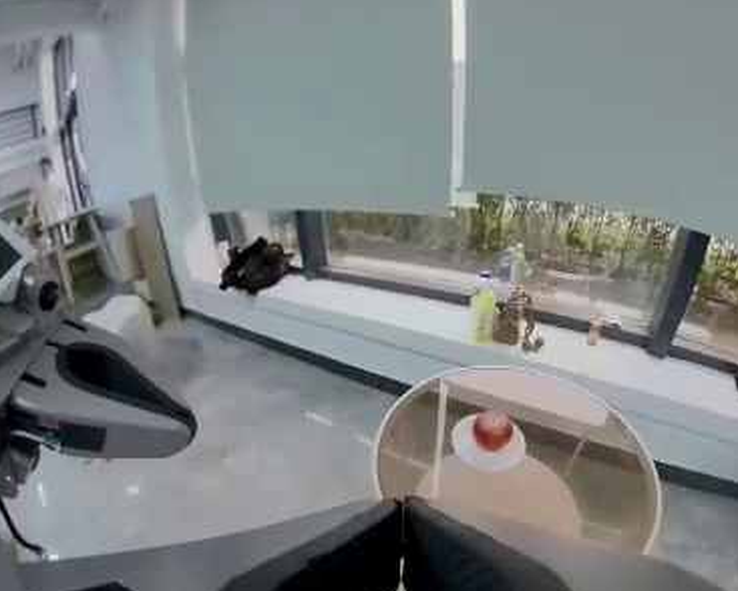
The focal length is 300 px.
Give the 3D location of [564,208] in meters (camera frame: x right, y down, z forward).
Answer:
(0.782, -0.383, 1.102)

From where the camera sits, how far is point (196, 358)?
1.938 metres

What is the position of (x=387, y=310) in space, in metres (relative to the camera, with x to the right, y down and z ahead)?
(0.082, 0.067, 1.380)

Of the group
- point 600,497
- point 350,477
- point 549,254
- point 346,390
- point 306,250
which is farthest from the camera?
point 306,250

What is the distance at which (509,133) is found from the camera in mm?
957

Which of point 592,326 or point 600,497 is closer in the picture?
point 600,497

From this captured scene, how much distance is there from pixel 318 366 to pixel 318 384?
163mm

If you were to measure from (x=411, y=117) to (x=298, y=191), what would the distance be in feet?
2.324

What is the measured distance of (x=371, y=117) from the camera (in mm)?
1215

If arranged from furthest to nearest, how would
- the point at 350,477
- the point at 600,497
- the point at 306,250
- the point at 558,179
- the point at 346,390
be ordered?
1. the point at 306,250
2. the point at 346,390
3. the point at 350,477
4. the point at 558,179
5. the point at 600,497

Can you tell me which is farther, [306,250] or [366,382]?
[306,250]

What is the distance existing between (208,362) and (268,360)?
44.3 centimetres

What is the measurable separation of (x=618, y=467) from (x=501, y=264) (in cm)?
101.2

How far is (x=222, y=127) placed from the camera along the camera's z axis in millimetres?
1748

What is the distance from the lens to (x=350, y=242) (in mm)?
1802

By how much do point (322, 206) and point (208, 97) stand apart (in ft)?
3.818

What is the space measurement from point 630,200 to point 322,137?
4.183ft

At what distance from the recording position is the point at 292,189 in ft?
5.264

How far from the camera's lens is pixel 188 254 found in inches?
85.44

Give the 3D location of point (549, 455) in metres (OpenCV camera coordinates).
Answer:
(0.399, 0.344, 0.540)

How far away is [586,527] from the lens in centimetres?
37.8

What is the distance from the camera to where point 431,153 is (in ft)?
3.734

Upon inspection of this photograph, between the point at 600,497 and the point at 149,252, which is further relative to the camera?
the point at 149,252
